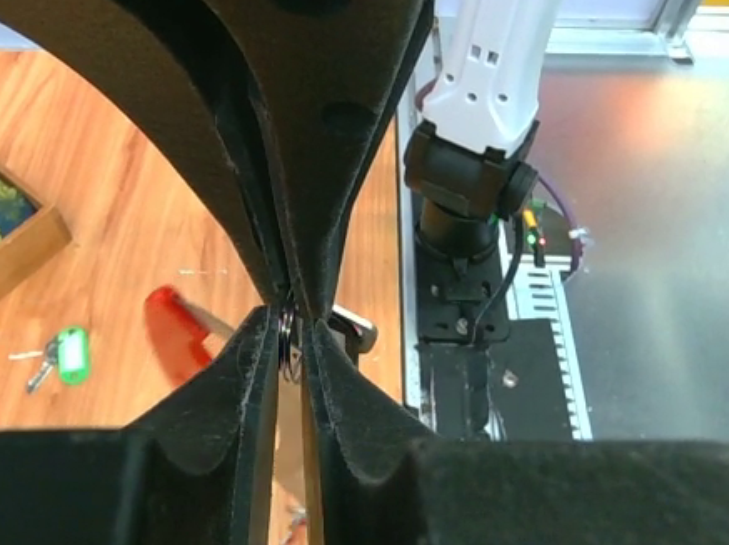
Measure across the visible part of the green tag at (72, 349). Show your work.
Physical span ~ 4.6 cm
Edges: (71, 327), (75, 384)
Span in the image = sqrt((75 - 71)**2 + (384 - 327)**2) = 57 px
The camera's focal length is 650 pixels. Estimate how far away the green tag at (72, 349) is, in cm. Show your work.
Distance = focal length * physical span / span in the image = 650 * 4.6 / 57 = 52.5 cm
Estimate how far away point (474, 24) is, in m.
0.369
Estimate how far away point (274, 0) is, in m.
0.060
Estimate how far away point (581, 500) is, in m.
0.033
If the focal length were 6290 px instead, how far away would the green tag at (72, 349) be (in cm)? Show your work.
Distance = focal length * physical span / span in the image = 6290 * 4.6 / 57 = 507.6 cm
